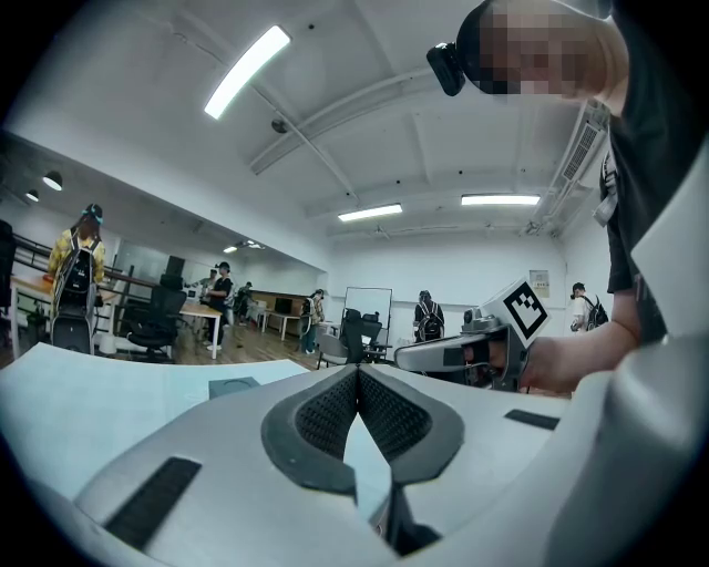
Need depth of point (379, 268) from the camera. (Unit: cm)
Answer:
420.7
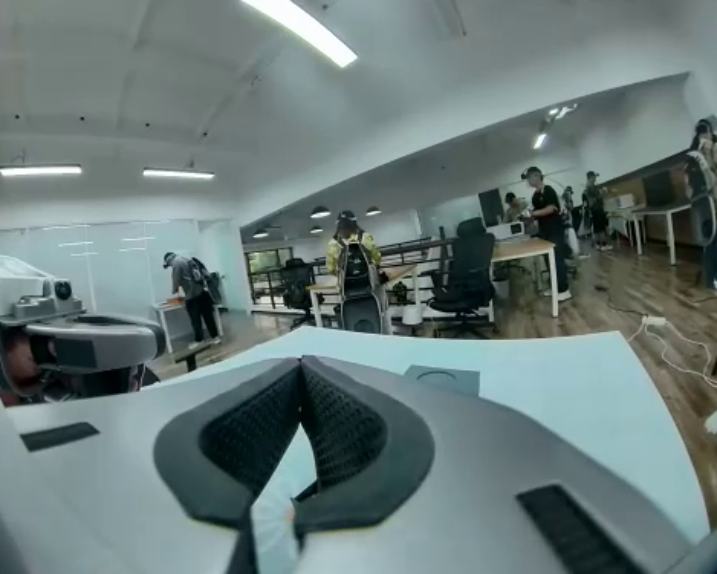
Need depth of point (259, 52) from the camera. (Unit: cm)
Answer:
172.9
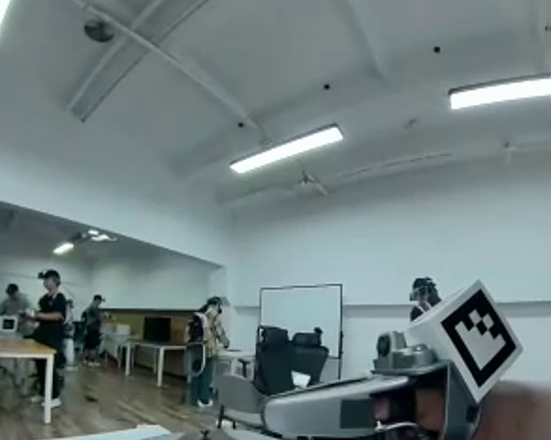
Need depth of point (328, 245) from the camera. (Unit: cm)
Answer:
405.2
